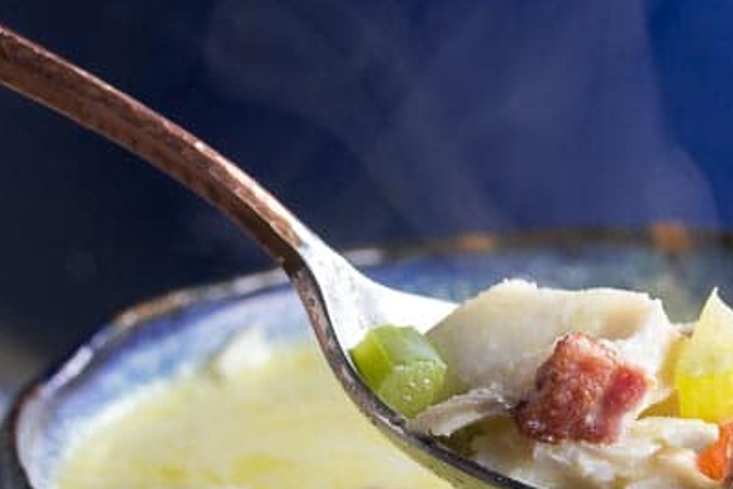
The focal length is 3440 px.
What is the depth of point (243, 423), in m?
0.420
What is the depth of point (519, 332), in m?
0.369
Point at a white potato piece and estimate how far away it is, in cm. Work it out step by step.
Location: (537, 325)
Edge pixels: (432, 341), (672, 323)
Span in the image = √((672 − 432)² + (341 − 323)²) = 241 px
Actual span ≈ 2.6 cm
Depth = focal length × actual span / span in the image = 3440 × 2.6 / 241 = 37.1 cm
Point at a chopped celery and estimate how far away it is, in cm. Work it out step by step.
Location: (720, 365)
Edge pixels: (713, 421), (717, 293)
Span in the image = √((717 − 713)² + (421 − 293)²) = 128 px
Actual span ≈ 1.4 cm
Depth = focal length × actual span / span in the image = 3440 × 1.4 / 128 = 37.6 cm
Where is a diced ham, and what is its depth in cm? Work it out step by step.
Location: (582, 393)
Edge pixels: (515, 423), (639, 367)
Span in the image = √((639 − 515)² + (423 − 367)²) = 136 px
Actual span ≈ 1.4 cm
Depth = focal length × actual span / span in the image = 3440 × 1.4 / 136 = 35.4 cm
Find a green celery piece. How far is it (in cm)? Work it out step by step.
Location: (400, 367)
Edge pixels: (361, 338), (437, 397)
Span in the image = √((437 − 361)² + (397 − 338)²) = 96 px
Actual span ≈ 1.0 cm
Depth = focal length × actual span / span in the image = 3440 × 1.0 / 96 = 35.8 cm
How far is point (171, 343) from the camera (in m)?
0.423
